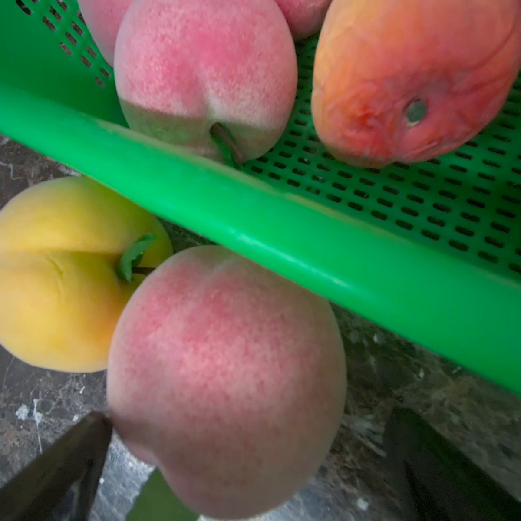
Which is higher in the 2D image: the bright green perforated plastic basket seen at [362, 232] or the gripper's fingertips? the bright green perforated plastic basket seen at [362, 232]
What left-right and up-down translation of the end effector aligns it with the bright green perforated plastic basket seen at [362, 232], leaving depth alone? right 19 millimeters and up 69 millimeters
